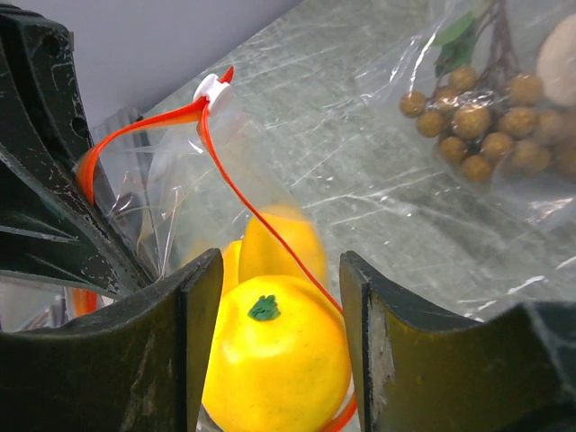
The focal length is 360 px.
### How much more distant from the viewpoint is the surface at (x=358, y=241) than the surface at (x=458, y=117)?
8.6 cm

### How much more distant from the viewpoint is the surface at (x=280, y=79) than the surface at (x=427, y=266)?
17.3 cm

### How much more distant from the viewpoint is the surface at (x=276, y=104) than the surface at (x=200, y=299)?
37.0 cm

